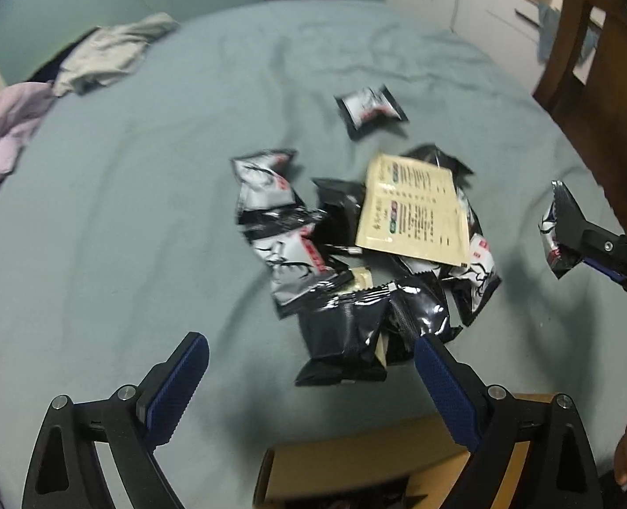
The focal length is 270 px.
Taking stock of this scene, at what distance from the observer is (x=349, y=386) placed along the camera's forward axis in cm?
16.1

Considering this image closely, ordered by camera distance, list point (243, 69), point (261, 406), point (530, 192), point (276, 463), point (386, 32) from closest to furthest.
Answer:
point (276, 463) → point (261, 406) → point (530, 192) → point (243, 69) → point (386, 32)

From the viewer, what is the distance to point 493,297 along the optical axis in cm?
18.8

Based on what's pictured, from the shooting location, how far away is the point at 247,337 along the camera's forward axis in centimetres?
17.0

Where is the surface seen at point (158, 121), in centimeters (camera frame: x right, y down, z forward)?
(-18.6, -16.1, 26.0)

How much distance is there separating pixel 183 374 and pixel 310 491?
6.9 cm

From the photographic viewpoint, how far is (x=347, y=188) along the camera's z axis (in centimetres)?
18.9

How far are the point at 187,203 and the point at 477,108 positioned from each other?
383 millimetres

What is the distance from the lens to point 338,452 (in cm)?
12.0

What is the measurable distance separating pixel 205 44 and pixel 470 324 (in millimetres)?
572

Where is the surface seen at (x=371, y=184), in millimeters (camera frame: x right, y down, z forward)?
(41, -49, 186)

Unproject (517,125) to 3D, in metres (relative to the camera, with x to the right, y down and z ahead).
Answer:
(0.303, -0.194, 0.287)

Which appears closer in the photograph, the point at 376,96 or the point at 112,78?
the point at 376,96

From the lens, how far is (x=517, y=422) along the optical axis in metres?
0.05

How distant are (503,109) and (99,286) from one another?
55.3cm

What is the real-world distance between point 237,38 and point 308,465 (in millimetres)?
578

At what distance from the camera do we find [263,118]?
0.25 meters

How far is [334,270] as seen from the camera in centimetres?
17.0

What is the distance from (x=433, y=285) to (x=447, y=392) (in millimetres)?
90

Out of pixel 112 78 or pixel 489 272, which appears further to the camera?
pixel 112 78

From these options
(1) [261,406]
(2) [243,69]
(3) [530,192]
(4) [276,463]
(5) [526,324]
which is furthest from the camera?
(2) [243,69]

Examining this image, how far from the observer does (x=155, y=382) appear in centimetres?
6.9

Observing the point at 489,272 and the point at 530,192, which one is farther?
the point at 530,192
